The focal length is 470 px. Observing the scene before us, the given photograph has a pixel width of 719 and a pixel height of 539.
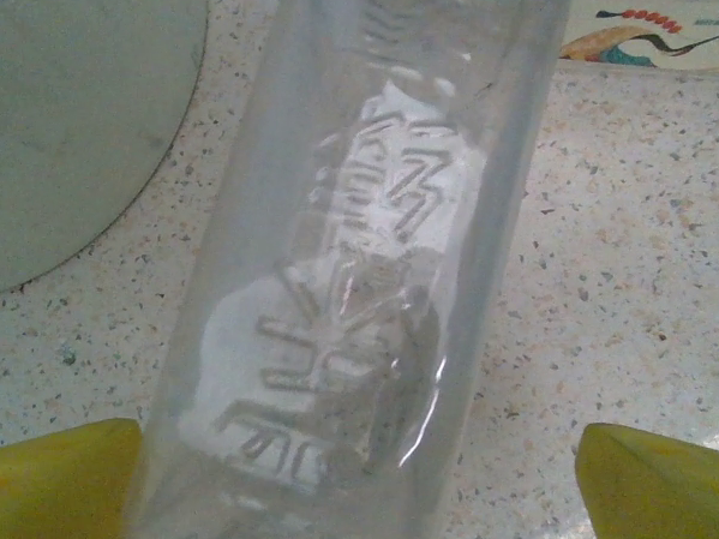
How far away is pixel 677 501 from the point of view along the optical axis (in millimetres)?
66

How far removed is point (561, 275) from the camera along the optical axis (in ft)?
0.511

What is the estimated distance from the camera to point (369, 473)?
146mm

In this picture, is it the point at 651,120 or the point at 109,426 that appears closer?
the point at 109,426

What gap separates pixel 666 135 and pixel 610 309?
0.203 feet

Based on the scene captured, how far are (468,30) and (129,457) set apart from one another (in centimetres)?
16.8

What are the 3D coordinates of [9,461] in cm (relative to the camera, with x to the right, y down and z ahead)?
(-5.4, 3.0, 7.1)

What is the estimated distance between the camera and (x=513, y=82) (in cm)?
16.4

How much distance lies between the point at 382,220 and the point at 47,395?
0.459 ft

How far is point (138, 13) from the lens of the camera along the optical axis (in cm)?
13.3

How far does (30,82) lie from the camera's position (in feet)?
0.348

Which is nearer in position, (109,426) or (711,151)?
(109,426)

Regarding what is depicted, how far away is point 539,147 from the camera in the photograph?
6.34 inches

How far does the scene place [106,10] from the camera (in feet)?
0.393

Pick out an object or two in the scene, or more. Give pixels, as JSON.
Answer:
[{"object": "clear bottle", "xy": [353, 287]}]

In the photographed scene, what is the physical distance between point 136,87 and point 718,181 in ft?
0.618

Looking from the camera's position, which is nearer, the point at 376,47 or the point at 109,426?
the point at 109,426

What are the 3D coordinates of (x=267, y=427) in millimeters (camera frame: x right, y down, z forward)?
(-30, 51, 149)
